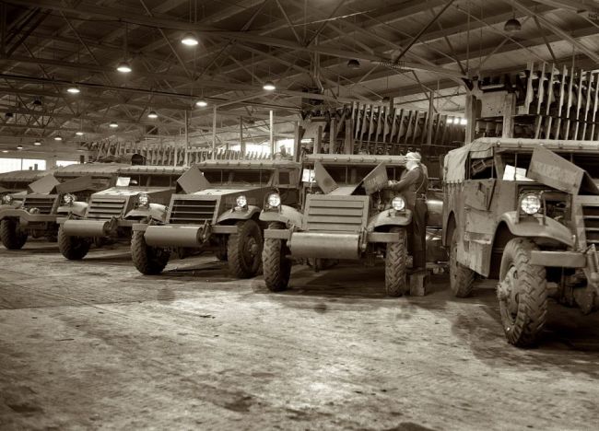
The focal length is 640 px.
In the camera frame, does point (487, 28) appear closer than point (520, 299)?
No

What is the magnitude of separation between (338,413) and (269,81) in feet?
54.3

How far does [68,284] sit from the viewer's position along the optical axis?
26.2ft

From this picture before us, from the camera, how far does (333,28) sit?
13.5 m

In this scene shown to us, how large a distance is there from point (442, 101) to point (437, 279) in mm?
14681

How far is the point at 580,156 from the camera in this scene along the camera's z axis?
6.06 meters

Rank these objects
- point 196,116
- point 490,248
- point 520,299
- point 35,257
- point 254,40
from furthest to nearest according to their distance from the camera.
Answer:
point 196,116 → point 254,40 → point 35,257 → point 490,248 → point 520,299

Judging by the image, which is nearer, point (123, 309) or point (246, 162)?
point (123, 309)

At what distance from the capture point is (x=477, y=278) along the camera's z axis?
833cm

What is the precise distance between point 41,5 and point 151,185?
3.82 m

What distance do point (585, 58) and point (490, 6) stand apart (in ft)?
13.6

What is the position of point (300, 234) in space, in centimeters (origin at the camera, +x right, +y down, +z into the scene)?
(2, 21, 708)

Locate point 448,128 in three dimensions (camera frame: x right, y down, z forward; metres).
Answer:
(3.59, -2.10, 15.30)

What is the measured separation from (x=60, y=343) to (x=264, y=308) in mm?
2237

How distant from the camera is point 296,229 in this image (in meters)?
7.46

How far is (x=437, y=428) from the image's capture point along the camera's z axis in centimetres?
321

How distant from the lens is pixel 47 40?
17.7m

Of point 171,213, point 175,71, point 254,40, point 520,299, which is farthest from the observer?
point 175,71

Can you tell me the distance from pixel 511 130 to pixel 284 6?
627 cm

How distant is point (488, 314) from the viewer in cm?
646

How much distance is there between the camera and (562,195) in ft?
17.6

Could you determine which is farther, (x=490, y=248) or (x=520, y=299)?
(x=490, y=248)

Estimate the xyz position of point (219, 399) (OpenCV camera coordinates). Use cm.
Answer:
(-45, 104, 361)
